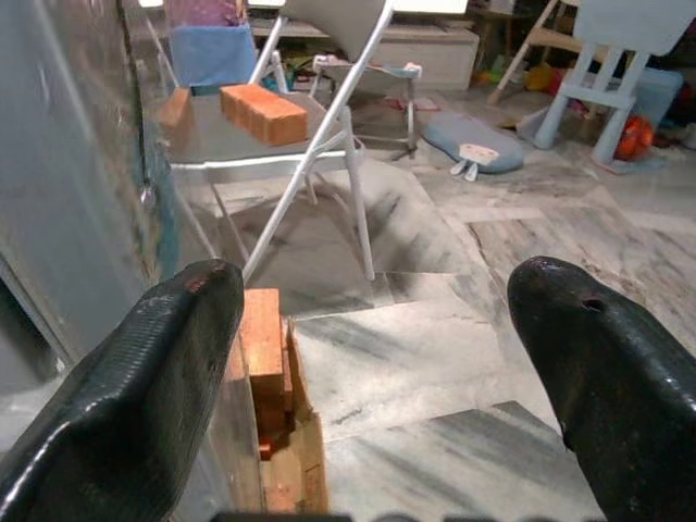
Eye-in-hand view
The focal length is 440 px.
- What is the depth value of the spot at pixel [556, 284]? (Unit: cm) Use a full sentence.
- The z-distance from the camera to the spot at pixel [556, 284] is 8.5 centimeters.
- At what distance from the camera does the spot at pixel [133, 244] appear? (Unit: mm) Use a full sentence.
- Along the camera's viewing axis, the spot at pixel [133, 244] is 133 millimeters out.
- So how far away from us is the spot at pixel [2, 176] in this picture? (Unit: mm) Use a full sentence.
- The depth of the spot at pixel [2, 176] is 102 millimeters.
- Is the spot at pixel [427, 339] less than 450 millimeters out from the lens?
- No.
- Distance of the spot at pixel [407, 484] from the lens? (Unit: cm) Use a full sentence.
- In camera coordinates, the spot at pixel [407, 484] has a depth of 80.6 centimeters.
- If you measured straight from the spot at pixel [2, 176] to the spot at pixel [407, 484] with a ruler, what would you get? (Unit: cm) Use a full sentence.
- The Euclidean distance from the spot at pixel [2, 176] to the spot at pixel [407, 484] measures 84.1 centimeters.
